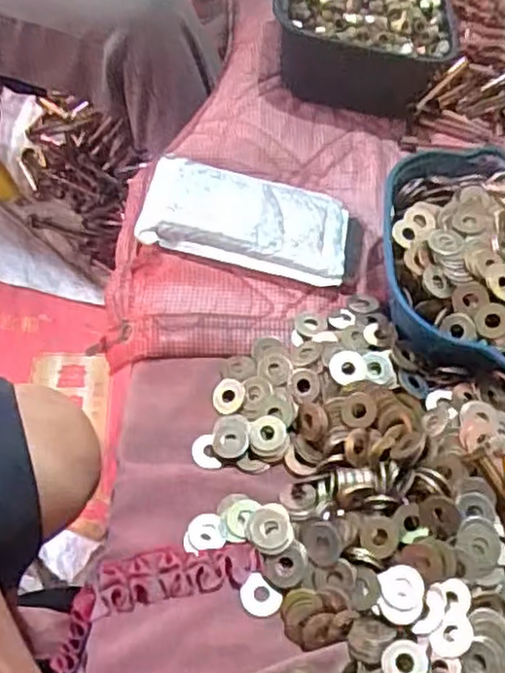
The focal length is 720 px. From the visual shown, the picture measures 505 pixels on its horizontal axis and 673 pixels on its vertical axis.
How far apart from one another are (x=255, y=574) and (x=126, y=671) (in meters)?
0.090

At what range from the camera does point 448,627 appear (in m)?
0.415

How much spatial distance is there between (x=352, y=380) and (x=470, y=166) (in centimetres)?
21.7

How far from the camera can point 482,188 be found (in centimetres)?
56.1

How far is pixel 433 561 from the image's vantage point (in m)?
0.434

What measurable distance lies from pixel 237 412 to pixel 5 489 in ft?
0.525

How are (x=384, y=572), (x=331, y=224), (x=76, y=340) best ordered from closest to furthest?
(x=384, y=572), (x=331, y=224), (x=76, y=340)

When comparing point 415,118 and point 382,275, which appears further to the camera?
point 415,118

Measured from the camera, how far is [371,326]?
536 mm

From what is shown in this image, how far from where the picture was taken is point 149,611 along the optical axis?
1.427 ft

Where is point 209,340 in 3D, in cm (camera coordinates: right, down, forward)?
(-3.1, 0.3, 53.2)

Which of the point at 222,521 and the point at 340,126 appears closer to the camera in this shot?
the point at 222,521

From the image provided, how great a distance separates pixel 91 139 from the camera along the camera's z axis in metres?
1.157

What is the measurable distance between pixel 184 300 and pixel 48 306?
22.84 inches

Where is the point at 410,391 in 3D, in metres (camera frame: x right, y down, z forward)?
(0.109, 0.038, 0.494)

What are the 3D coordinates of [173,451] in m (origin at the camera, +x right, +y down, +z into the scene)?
(-0.053, 0.078, 0.492)

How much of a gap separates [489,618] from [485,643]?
1.8 cm

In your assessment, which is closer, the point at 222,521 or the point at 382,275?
the point at 222,521

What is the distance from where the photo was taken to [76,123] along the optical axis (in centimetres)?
119.3

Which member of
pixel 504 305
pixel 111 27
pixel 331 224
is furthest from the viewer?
pixel 111 27

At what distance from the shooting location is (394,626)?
1.386 ft

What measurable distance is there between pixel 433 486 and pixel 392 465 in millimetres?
32

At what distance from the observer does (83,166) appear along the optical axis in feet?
3.685
